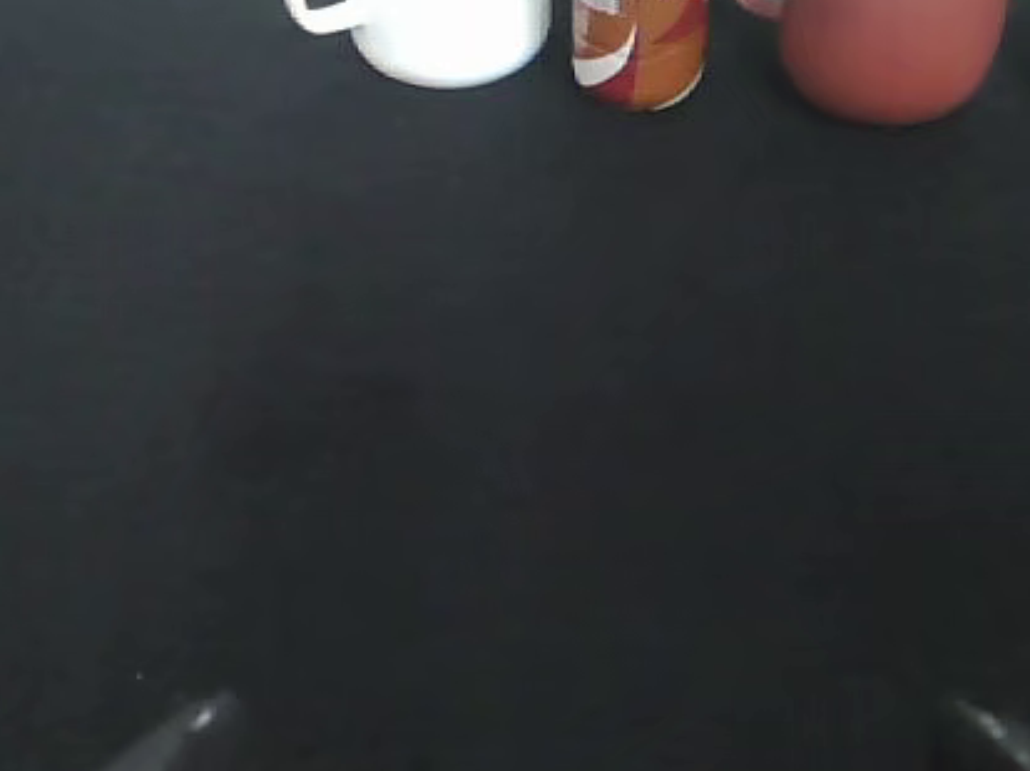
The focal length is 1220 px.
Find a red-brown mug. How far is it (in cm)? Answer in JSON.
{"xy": [889, 13], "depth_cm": 46.6}
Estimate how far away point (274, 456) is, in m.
0.377
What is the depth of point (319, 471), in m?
0.373
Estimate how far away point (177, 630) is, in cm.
33.6
